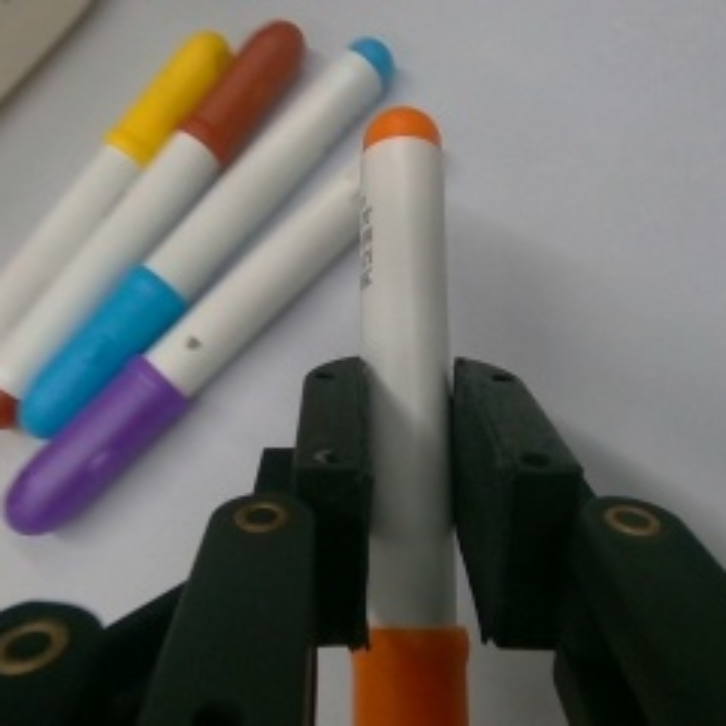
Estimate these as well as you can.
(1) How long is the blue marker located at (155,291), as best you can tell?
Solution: ~13.5 centimetres
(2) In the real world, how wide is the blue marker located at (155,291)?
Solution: ~1.5 centimetres
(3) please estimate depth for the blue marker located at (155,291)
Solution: ~16.1 centimetres
